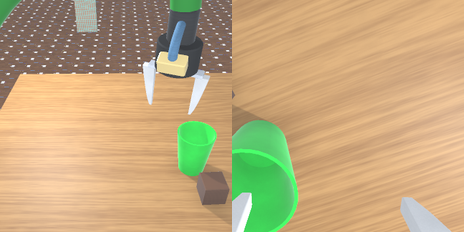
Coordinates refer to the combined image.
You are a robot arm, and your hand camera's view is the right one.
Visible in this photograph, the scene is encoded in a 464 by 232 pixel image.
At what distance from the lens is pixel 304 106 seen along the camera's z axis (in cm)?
33.7

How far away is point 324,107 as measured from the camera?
34.0cm

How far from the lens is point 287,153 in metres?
0.282

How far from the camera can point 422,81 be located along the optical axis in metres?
0.349

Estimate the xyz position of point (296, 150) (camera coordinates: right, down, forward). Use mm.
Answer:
(-59, 40, 351)

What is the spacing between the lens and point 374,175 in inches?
14.81

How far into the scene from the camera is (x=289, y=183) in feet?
0.918

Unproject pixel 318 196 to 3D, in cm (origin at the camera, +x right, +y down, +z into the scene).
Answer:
(-3.6, 9.9, 37.4)

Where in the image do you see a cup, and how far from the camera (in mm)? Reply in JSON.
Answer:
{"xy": [250, 178], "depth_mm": 323}

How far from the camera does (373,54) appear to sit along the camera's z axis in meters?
0.332

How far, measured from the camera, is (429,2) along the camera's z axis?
0.325m
